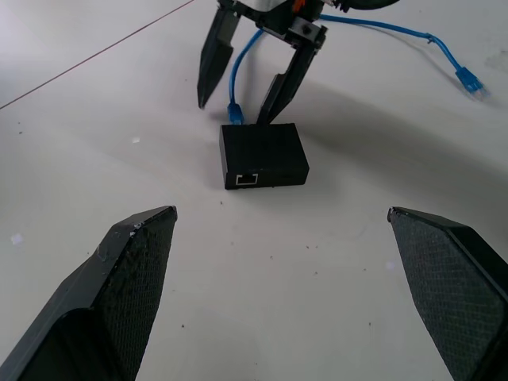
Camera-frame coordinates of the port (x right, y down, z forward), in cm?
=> (-0.7, -0.8, 19.7)
